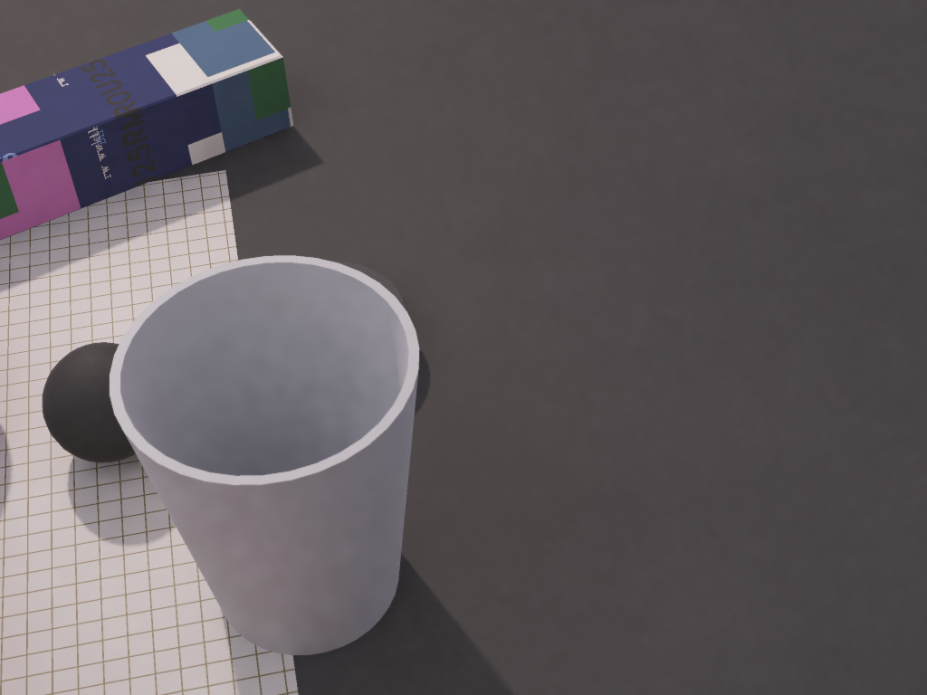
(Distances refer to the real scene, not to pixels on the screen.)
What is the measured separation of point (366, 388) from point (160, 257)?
0.578 ft

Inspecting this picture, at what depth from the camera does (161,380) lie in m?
0.43

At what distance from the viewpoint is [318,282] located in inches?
17.13

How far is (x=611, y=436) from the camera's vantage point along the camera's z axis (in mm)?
519

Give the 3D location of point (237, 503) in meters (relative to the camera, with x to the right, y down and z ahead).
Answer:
(-0.060, 0.042, 0.383)

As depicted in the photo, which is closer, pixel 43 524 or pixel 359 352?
pixel 359 352

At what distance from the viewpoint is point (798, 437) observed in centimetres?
51.6

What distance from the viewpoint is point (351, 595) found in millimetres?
440

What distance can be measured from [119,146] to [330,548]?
0.861 ft

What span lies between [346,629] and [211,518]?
81 millimetres

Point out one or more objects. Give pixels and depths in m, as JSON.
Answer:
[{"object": "cup", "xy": [272, 407], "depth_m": 0.469}]

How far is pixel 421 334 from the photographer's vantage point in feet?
1.83

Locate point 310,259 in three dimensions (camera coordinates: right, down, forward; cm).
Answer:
(-4.6, -2.7, 43.3)

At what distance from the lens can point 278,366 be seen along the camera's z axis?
0.46 m

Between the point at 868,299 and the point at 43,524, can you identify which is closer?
the point at 43,524

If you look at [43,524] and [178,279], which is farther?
[178,279]

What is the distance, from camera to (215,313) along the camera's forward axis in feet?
1.44

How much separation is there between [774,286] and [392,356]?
0.665 ft
